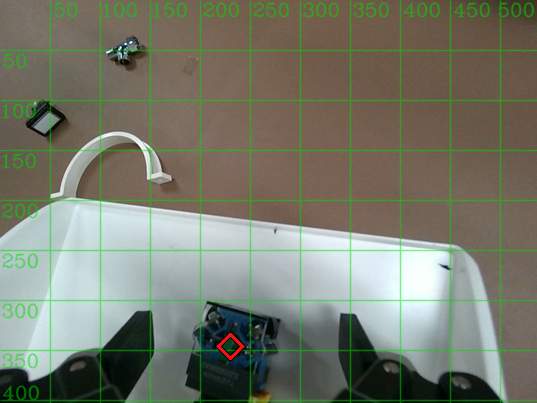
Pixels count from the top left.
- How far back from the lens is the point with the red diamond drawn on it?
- 0.154 m
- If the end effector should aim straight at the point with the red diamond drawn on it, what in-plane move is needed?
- 0.008 m left, then 0.007 m down
